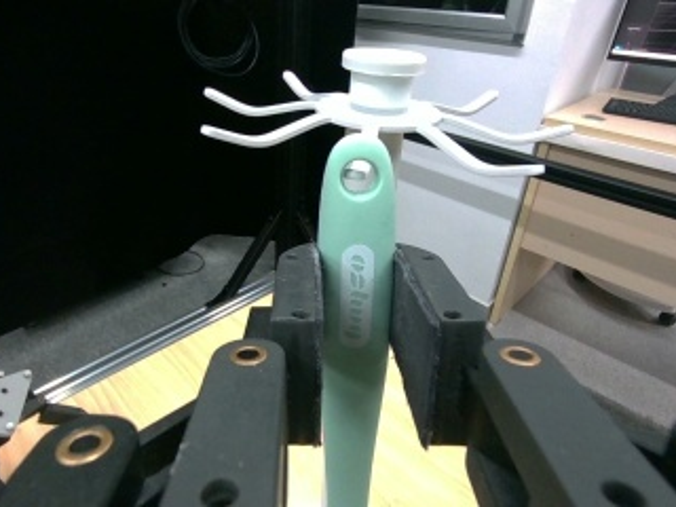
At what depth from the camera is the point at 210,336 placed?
0.653 metres

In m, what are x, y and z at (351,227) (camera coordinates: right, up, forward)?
(0.003, 0.006, 0.096)

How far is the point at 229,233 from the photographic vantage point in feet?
6.308

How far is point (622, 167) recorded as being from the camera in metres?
1.236

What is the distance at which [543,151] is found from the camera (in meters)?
1.356

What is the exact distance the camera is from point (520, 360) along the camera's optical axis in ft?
0.232

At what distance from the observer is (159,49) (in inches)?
53.40

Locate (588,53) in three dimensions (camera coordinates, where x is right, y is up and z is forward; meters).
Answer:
(0.743, 0.594, 1.392)

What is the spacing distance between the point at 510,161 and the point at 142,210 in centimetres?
116.7

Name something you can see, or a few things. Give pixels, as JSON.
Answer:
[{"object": "hook ring", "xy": [383, 104]}]

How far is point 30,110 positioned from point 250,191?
877 mm

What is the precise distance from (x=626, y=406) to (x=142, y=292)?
1.666 meters

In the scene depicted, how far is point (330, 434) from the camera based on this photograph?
5.45 inches

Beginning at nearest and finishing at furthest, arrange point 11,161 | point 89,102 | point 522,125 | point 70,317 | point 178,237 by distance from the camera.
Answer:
1. point 11,161
2. point 89,102
3. point 522,125
4. point 70,317
5. point 178,237

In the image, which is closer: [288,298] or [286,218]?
[288,298]

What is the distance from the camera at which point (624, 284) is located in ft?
4.485

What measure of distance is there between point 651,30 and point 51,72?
67.25 inches

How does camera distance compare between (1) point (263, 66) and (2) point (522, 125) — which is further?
(1) point (263, 66)
